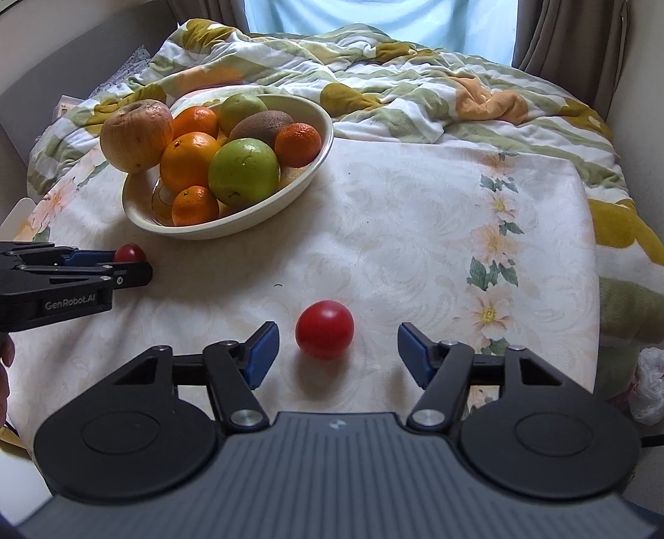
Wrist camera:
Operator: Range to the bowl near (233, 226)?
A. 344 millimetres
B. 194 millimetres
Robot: B
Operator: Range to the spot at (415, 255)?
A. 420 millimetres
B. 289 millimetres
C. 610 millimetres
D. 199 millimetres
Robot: D
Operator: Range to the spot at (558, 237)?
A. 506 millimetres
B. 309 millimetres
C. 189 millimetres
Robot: C
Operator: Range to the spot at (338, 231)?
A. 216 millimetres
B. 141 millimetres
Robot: A
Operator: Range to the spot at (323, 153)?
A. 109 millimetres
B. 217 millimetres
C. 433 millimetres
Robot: B
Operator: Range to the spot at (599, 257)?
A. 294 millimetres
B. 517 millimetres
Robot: A
